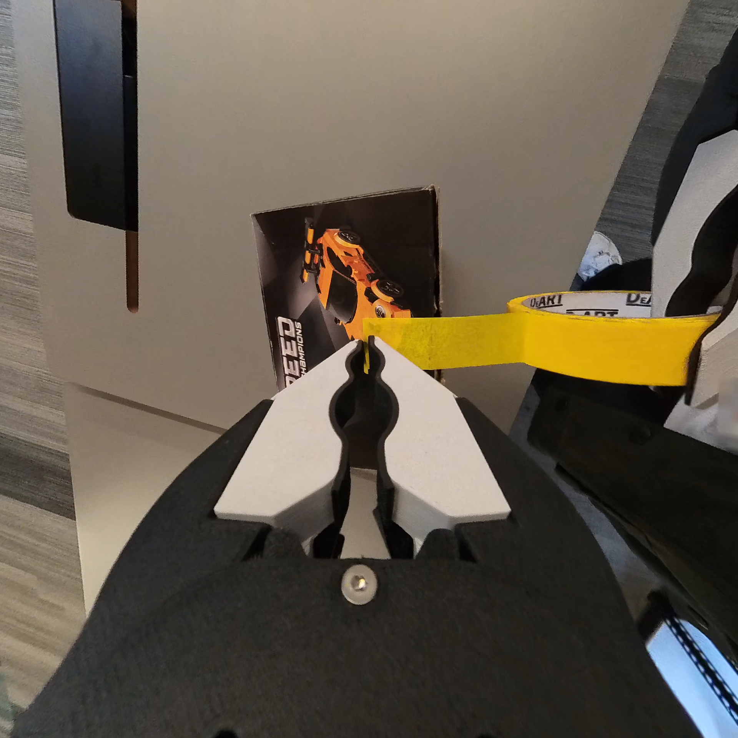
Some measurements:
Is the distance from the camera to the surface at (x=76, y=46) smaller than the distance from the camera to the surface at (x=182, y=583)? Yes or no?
No
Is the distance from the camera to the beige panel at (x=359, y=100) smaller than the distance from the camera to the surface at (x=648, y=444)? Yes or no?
No
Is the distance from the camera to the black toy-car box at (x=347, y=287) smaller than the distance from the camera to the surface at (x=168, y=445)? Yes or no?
Yes
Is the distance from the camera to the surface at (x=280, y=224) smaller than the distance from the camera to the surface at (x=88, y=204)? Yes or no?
Yes
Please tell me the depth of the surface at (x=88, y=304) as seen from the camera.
48.6 cm
